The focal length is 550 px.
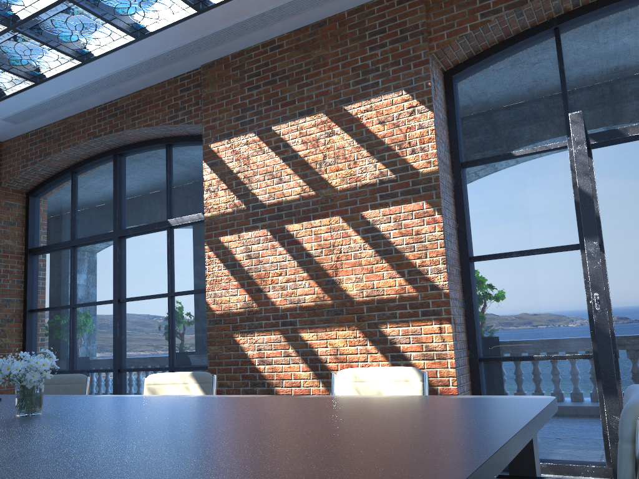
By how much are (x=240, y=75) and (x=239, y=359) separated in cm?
279

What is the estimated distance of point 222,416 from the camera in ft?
6.96

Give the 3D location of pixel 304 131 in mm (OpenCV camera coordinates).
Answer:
(-134, -1185, 5052)

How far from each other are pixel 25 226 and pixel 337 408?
7017mm

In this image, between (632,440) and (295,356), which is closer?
(632,440)

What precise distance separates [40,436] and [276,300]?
3.23m

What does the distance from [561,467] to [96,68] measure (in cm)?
567

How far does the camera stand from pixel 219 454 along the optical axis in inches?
54.4

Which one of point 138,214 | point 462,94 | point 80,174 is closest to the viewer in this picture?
point 462,94

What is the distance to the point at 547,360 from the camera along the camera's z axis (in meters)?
4.29

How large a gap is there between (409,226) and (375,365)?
1.16 m

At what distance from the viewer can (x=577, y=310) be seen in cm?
422

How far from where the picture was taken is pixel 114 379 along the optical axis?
657cm

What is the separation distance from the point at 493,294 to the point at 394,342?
0.92 meters

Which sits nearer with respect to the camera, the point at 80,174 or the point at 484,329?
the point at 484,329

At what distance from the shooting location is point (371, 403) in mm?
2290

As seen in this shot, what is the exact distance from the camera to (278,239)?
5084mm

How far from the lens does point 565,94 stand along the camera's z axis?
4384mm

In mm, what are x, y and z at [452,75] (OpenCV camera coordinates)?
(1156, -1620, 4820)

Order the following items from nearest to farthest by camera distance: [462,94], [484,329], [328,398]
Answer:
1. [328,398]
2. [484,329]
3. [462,94]

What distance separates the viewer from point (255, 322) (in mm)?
5119

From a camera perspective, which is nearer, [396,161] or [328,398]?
[328,398]

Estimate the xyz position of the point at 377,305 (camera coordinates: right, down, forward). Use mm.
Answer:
(473, 358, 4527)
